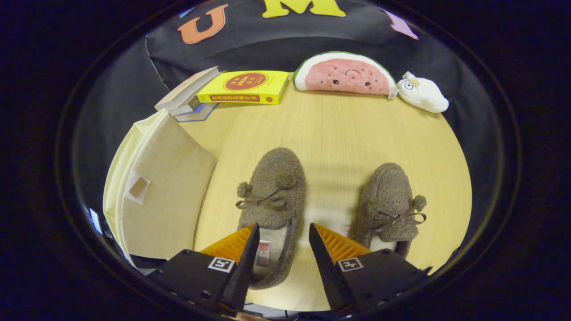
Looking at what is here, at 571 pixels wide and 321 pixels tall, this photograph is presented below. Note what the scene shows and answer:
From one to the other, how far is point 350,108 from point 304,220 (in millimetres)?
325

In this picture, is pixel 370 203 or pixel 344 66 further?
pixel 344 66

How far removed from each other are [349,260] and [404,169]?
253mm

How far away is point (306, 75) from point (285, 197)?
363 mm

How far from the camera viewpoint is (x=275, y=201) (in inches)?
6.51

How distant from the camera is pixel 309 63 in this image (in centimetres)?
29.9

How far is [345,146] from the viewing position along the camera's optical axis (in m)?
0.27

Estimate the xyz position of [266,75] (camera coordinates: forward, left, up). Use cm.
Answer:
(39.1, 7.6, 33.8)

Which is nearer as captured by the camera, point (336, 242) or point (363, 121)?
point (336, 242)

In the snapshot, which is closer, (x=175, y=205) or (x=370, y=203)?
(x=370, y=203)

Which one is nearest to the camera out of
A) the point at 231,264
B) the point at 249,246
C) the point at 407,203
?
the point at 231,264

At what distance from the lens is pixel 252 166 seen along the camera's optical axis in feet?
0.88

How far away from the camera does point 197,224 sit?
0.703 feet

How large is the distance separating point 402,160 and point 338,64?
31.4cm

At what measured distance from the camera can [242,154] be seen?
289 mm

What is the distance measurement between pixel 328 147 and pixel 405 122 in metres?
0.26

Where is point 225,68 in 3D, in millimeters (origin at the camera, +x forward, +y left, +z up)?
(549, 345, 588)

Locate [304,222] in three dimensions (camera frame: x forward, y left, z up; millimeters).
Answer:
(202, -22, -103)

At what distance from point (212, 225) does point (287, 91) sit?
1.479 feet

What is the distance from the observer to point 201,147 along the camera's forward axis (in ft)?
0.78

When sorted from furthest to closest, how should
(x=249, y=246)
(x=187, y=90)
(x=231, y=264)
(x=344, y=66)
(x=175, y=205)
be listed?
1. (x=187, y=90)
2. (x=344, y=66)
3. (x=175, y=205)
4. (x=249, y=246)
5. (x=231, y=264)

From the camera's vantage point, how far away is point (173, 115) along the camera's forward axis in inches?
14.33

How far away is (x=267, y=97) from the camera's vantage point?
345 mm
